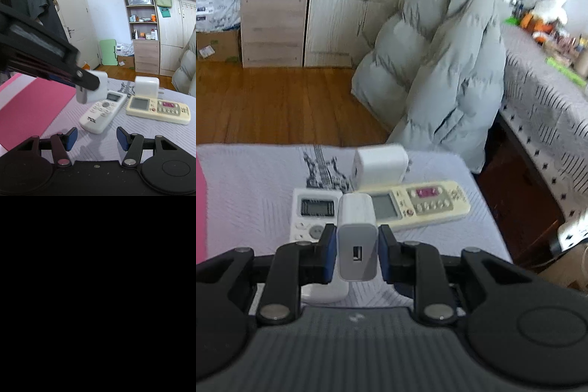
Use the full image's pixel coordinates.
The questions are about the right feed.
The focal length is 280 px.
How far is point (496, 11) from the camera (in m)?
0.638
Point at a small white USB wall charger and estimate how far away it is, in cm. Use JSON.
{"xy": [356, 241], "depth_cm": 13.3}
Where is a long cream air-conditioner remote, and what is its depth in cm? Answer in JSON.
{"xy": [427, 200], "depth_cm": 32.1}
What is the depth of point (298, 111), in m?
1.611
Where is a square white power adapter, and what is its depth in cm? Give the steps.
Pixel: (380, 164)
Endpoints: (352, 169), (408, 163)
Size in pixels = √((408 − 352)² + (169 − 163)²) = 56 px
Physical size ≈ 6.3 cm
Depth = focal length × physical size / size in pixels = 280 × 6.3 / 56 = 31.5 cm
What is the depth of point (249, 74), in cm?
183.1
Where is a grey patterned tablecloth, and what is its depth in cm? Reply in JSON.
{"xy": [261, 177], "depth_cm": 32.0}
